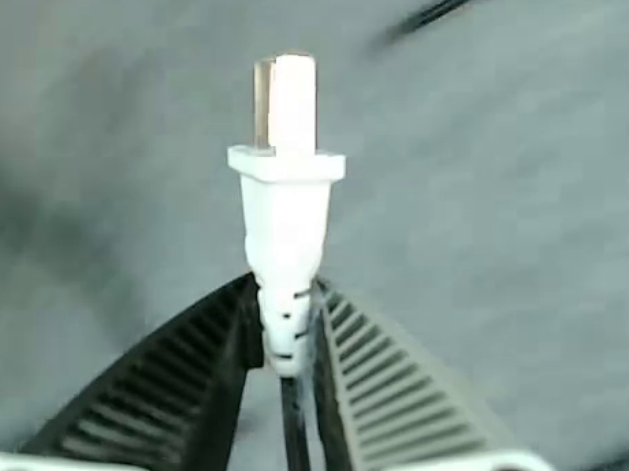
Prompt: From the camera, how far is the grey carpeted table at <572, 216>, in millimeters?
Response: 181 millimeters

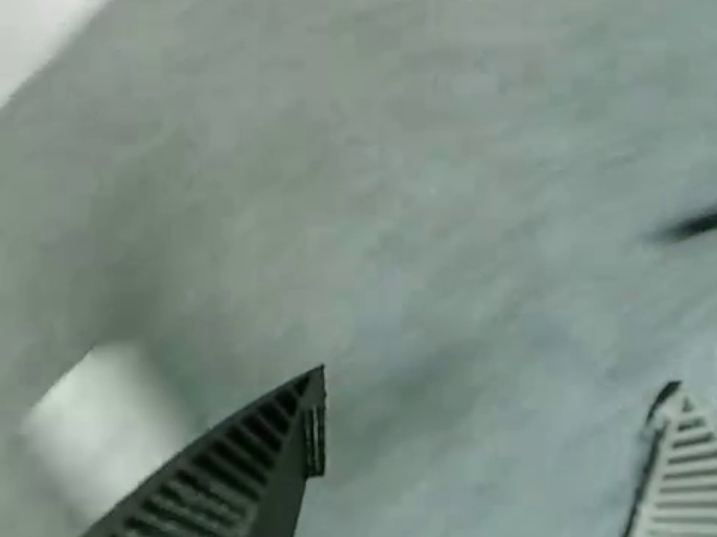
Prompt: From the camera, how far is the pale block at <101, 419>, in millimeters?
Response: 210 millimeters

